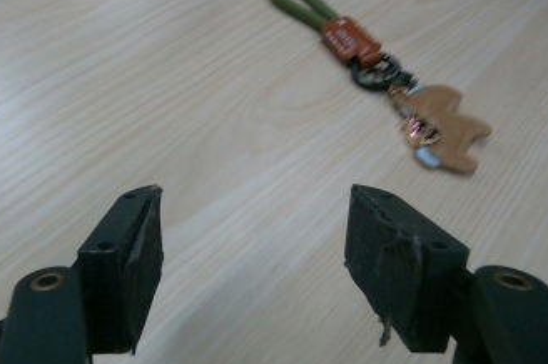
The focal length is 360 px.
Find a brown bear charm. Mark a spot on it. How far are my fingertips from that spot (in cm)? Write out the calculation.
Where the fingertips would meet: pixel (256, 209), depth: about 11.4 cm
Brown bear charm: pixel (443, 131), depth: about 18.2 cm
Forward = object depth - fingertip depth = 18.2 - 11.4 = 6.8 cm
Right of the fingertips: about 10.0 cm
Down from the fingertips: about -3.5 cm
Total distance = sqrt(forward^2 + right^2 + down^2) = sqrt(6.8^2 + 10.0^2 + (-3.5)^2) = 12.6 cm
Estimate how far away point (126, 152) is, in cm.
18.3
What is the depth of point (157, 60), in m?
0.222
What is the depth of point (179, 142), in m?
0.186
